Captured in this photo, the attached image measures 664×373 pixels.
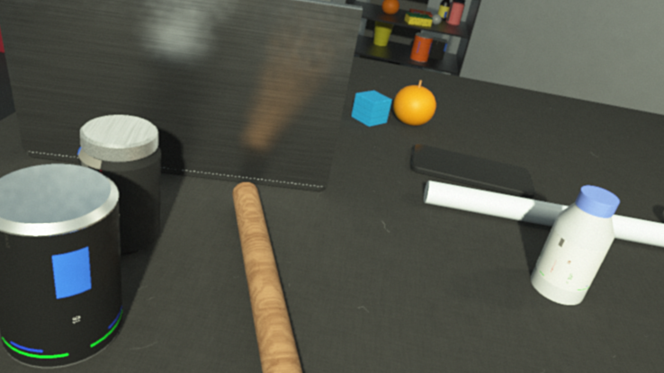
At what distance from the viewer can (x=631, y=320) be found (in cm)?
47.1

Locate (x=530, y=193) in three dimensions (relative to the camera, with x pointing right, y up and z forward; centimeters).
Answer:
(23.4, -0.8, 63.4)

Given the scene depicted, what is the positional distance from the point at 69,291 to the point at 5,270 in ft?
0.116

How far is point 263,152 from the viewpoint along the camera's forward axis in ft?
1.764

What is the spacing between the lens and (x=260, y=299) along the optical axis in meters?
0.382

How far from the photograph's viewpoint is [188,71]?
484 mm

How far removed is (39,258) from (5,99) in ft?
8.204

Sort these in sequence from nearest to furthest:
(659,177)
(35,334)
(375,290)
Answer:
(35,334), (375,290), (659,177)

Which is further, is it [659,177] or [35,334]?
[659,177]

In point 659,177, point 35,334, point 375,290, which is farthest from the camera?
point 659,177

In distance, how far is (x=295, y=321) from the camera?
40.2 cm

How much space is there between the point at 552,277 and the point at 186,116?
36.7 cm

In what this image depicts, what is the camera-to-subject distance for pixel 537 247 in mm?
548

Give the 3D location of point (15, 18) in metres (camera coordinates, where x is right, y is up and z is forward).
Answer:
(-0.276, 0.146, 0.450)

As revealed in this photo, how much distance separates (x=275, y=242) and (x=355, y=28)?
205mm

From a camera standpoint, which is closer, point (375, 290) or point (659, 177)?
point (375, 290)

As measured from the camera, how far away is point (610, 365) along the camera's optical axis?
1.376 ft

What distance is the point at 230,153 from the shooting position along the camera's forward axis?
0.537 metres

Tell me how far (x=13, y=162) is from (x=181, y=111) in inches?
7.14

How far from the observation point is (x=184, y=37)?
0.465 m

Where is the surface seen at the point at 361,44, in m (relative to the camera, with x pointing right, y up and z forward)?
(0.130, 0.639, 2.366)

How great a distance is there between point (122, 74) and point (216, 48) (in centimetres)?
9.2
